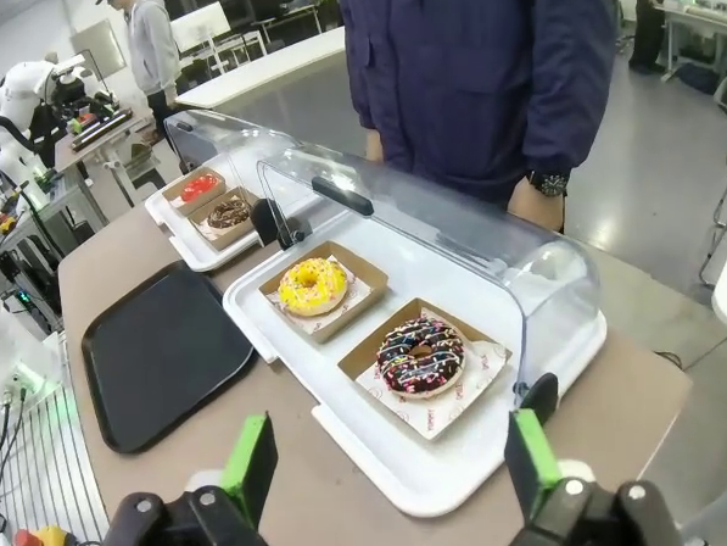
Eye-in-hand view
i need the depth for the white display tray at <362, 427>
44.4 centimeters, roughly.

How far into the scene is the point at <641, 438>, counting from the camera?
Close to 33.1 centimeters.

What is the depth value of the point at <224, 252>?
72.0 centimeters from the camera.

